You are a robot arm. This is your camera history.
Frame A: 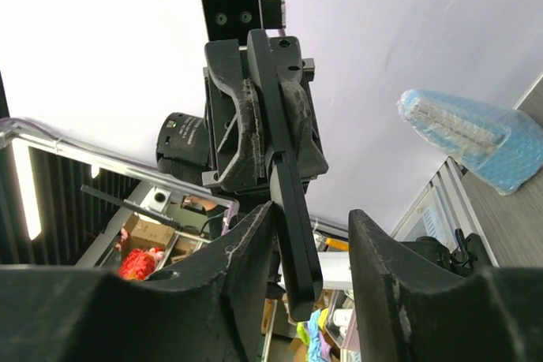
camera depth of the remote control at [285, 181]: 14 cm
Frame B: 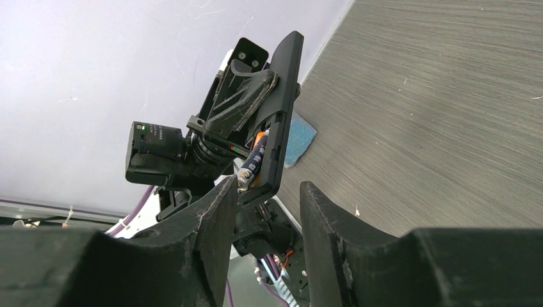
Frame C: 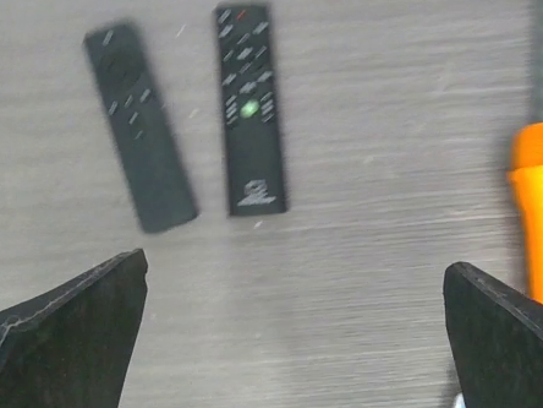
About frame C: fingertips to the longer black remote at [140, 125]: 25 cm
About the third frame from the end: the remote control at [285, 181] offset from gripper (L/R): left by 1 cm
